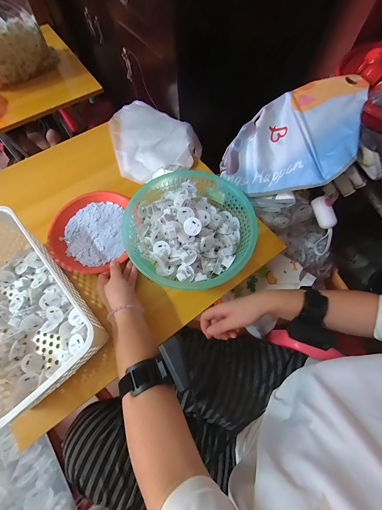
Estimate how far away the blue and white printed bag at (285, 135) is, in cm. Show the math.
Endpoints: (224, 152), (360, 124)
True size ~ 26.8 cm
Size in pixels = sqrt((360 - 224)**2 + (152 - 124)**2) = 139 px
Focal length ~ 220 px
Depth = focal length * true size / size in pixels = 220 * 26.8 / 139 = 42.4 cm
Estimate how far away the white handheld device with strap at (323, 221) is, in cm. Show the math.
Endpoints: (322, 195), (326, 253)
True size ~ 11.5 cm
Size in pixels = sqrt((326 - 322)**2 + (253 - 195)**2) = 58 px
Depth = focal length * true size / size in pixels = 220 * 11.5 / 58 = 43.6 cm
